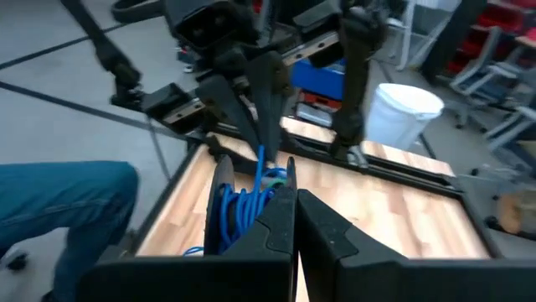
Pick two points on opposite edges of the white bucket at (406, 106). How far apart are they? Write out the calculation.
True size ≈ 37.1 cm
Edges: (371, 107), (427, 123)
Apparent size = √((427 − 371)² + (123 − 107)²) = 58 px
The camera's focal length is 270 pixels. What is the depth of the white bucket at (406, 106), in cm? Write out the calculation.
Depth = focal length × true size ÷ apparent size = 270 × 37.1 ÷ 58 = 172.7 cm
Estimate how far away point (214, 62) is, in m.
0.227
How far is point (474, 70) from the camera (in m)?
2.976
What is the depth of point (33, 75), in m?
2.059
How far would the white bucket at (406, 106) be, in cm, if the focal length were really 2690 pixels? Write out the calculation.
Depth = focal length × true size ÷ apparent size = 2690 × 37.1 ÷ 58 = 1720.7 cm
